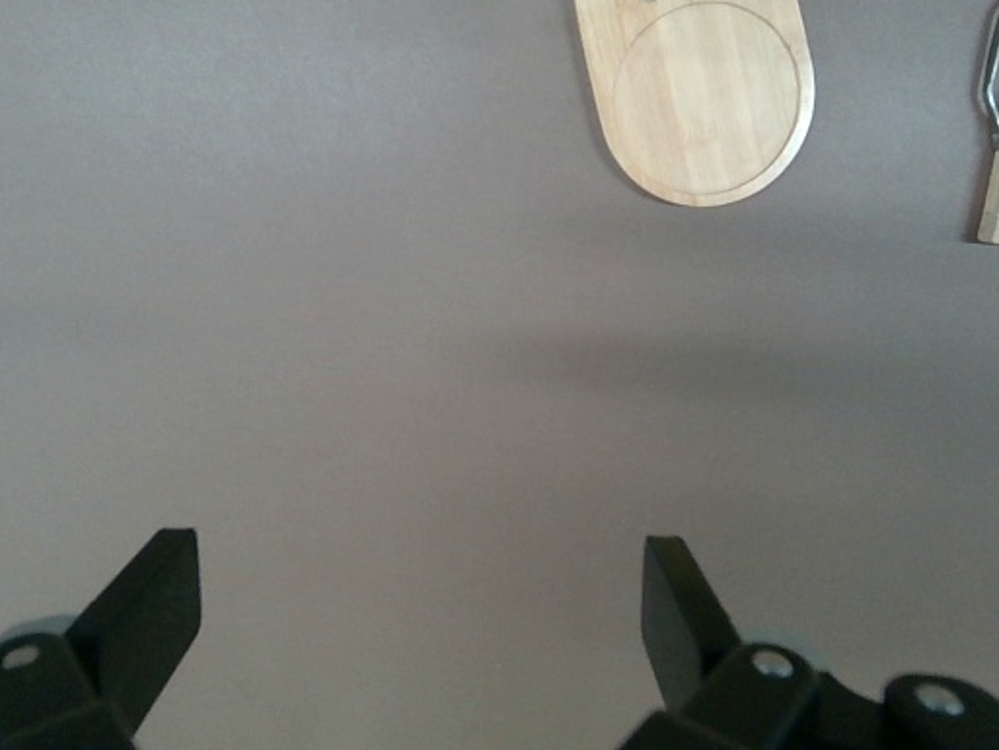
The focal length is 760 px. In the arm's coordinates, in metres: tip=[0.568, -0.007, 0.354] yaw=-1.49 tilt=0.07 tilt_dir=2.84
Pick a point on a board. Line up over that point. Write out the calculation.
Board: pixel (700, 73)
Spot straight below the gripper: (468, 299)
Error right in the picture ≈ 0.151 m
Error up in the picture ≈ 0.148 m
Picture right, in the arm's axes = (cos(yaw), sin(yaw)) = (cos(-1.49), sin(-1.49)) = (0.081, -0.997)
Picture up, in the arm's axes = (-sin(yaw), cos(yaw)) = (0.997, 0.081)
Move = error right × picture right + error up × picture up = 0.151 × (0.081, -0.997) + 0.148 × (0.997, 0.081) = (0.160, -0.139) m
New position = tip + move = (0.568, -0.007) + (0.160, -0.139) = (0.728, -0.146) m
Distance to move = √(0.160² + (-0.139)²) = 0.212 m
Lined up already (within 0.02 m)? 0.212 ≥ 0.02, so no
